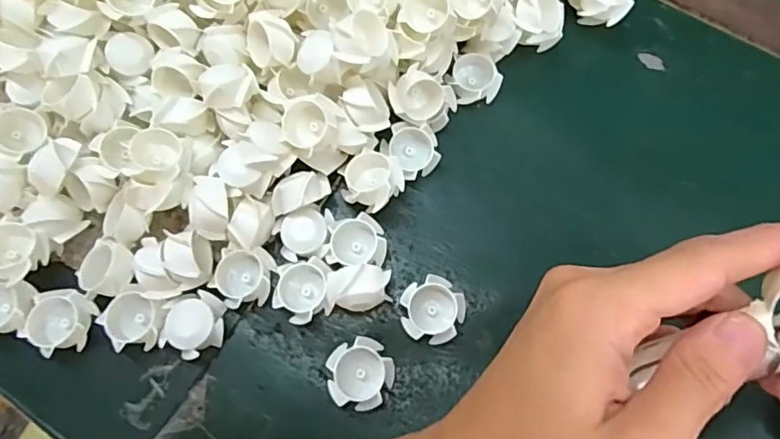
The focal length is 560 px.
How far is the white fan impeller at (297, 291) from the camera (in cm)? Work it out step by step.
Endpoints: (301, 260), (300, 325)
True size ≈ 3.4 cm
Size in the image = √((301 − 300)² + (325 − 260)²) = 65 px
Depth = focal length × true size / size in the image = 560 × 3.4 / 65 = 29.3 cm
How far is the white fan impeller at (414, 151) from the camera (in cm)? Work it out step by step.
Endpoints: (393, 124), (431, 172)
True size ≈ 3.5 cm
Size in the image = √((431 − 393)² + (172 − 124)²) = 61 px
Depth = focal length × true size / size in the image = 560 × 3.5 / 61 = 32.1 cm
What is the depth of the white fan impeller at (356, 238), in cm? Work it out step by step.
Endpoints: (326, 246), (386, 246)
True size ≈ 3.3 cm
Size in the image = 386 − 326 = 60 px
Depth = focal length × true size / size in the image = 560 × 3.3 / 60 = 30.8 cm
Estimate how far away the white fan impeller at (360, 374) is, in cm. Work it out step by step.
Endpoints: (360, 336), (360, 411)
True size ≈ 3.8 cm
Size in the image = 411 − 336 = 75 px
Depth = focal length × true size / size in the image = 560 × 3.8 / 75 = 28.4 cm
